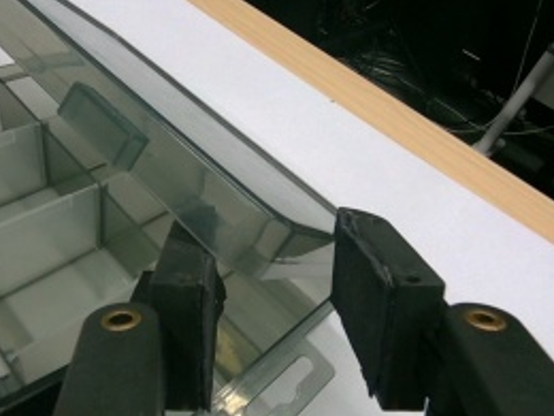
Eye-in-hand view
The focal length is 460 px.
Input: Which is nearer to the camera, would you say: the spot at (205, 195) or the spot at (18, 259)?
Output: spot at (205, 195)
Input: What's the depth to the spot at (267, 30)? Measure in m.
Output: 0.472
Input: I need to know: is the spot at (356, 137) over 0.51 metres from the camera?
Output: No.
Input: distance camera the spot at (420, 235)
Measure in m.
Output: 0.281
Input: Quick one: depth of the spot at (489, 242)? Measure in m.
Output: 0.291
